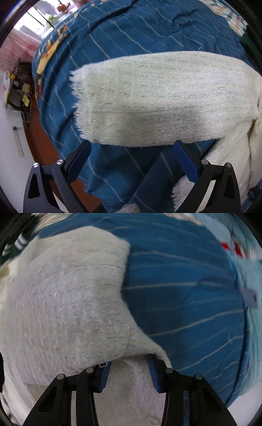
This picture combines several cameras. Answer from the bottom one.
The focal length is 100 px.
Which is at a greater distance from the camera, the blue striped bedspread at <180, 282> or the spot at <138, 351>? The blue striped bedspread at <180, 282>.
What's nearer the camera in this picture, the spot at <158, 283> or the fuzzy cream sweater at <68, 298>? The fuzzy cream sweater at <68, 298>.
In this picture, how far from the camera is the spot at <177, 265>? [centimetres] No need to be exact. 14 centimetres.
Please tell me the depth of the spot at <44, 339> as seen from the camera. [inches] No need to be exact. 3 inches.
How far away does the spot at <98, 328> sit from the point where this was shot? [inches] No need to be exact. 4 inches.
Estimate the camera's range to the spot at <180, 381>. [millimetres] 60 millimetres.
